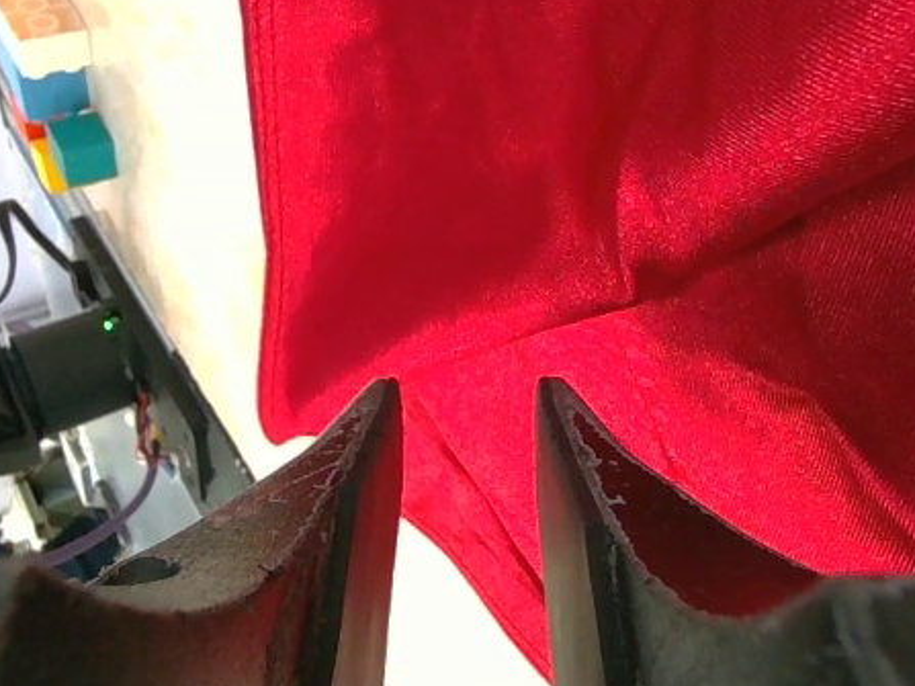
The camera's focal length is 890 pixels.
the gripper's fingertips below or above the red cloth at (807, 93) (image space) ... Below
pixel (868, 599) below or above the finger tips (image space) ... Below
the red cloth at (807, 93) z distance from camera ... 10.6 cm
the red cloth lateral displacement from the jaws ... Right: 4.2 cm
